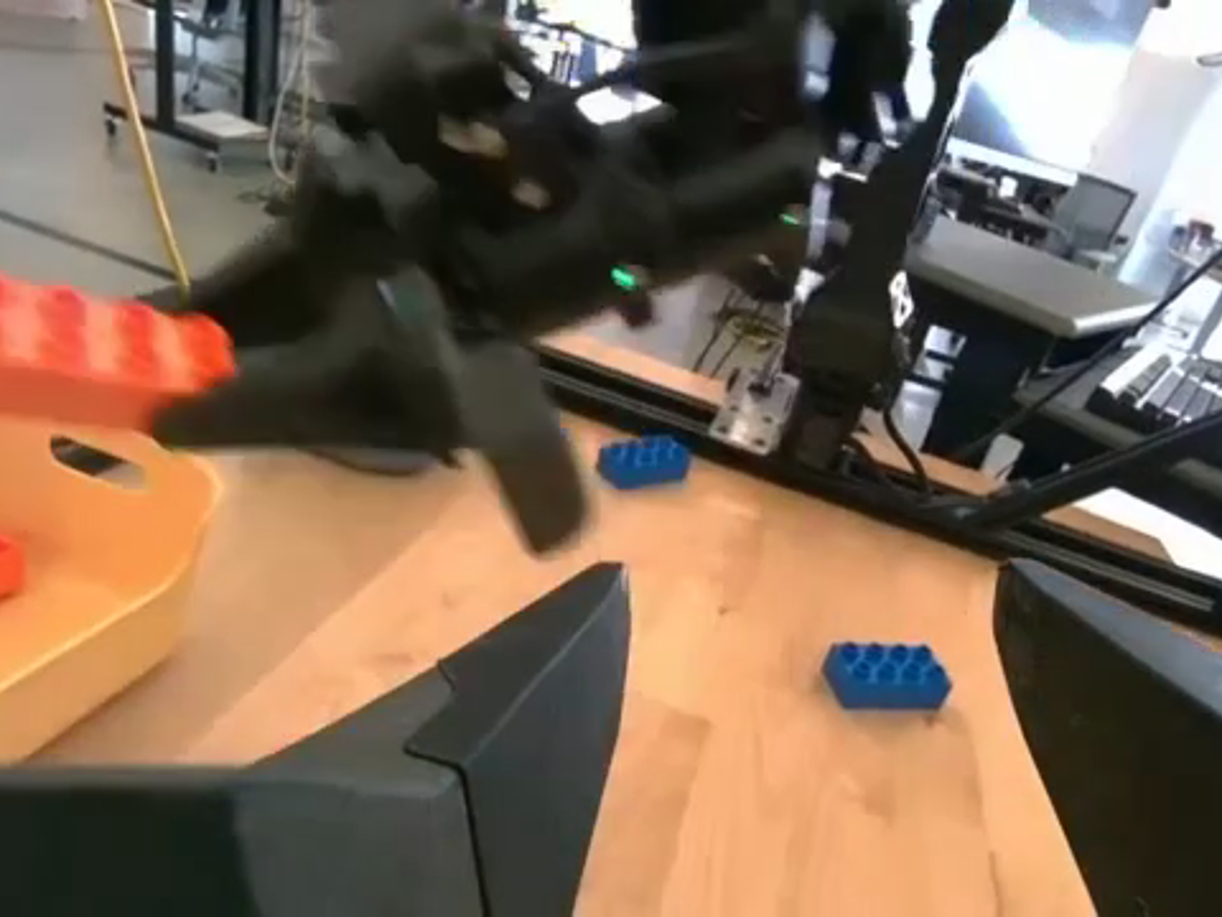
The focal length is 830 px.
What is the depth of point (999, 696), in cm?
48.7
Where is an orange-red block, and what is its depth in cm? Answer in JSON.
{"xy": [42, 352], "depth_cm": 20.1}
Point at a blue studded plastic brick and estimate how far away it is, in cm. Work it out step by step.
Pixel: (884, 676)
Opposite edges: (826, 676), (948, 676)
Apparent span = 948 − 826 = 122 px
True span ≈ 6.9 cm
Distance = focal length × true span ÷ apparent span = 830 × 6.9 ÷ 122 = 46.9 cm
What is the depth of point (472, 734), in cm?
6.3
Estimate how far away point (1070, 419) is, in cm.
82.8
